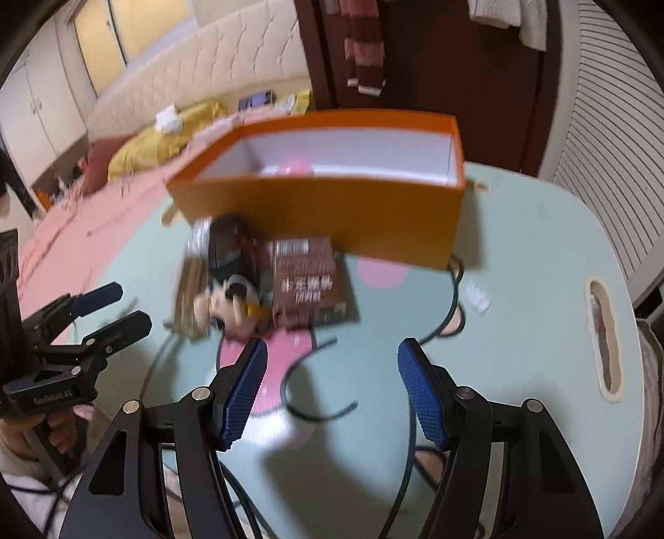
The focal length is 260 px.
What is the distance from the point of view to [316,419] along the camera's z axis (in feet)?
0.398

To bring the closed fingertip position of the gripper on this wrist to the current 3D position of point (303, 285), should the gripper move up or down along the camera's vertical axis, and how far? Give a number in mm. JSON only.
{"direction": "up", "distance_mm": 32}

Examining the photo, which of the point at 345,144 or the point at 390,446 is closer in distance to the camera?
the point at 390,446

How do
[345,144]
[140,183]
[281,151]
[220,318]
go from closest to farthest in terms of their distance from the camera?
[220,318] → [345,144] → [281,151] → [140,183]

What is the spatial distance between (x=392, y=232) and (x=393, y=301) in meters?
0.043

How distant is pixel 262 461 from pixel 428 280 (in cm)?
15.2

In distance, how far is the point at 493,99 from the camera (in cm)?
51.0

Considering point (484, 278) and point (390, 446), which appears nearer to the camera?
point (390, 446)

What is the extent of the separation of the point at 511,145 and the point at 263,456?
0.974 metres

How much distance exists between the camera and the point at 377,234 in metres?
0.156

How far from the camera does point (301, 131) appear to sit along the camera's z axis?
0.790ft

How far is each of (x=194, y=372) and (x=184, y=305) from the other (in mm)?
50

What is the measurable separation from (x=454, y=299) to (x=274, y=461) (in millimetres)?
144

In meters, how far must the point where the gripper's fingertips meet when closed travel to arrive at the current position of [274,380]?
0.041

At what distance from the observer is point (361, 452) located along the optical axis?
107 millimetres

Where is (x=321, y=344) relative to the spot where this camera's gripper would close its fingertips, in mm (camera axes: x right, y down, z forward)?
(-6, 3, 19)

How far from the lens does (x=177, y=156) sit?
0.683 m

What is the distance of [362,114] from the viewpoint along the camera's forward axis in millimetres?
204

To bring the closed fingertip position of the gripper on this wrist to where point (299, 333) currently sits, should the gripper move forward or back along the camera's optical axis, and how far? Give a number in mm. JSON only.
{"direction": "forward", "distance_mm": 26}

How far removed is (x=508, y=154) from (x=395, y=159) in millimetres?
744

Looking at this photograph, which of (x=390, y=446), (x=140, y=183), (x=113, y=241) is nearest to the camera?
(x=390, y=446)

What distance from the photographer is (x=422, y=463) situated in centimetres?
9.7

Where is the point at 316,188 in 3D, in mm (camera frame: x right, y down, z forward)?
(-7, -52, 141)

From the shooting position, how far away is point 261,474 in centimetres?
10.4

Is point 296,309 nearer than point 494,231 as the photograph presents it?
Yes

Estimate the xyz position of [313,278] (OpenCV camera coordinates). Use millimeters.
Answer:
(-9, 0, 149)

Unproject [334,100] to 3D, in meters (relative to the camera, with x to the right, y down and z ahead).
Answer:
(0.020, -0.600, 0.710)
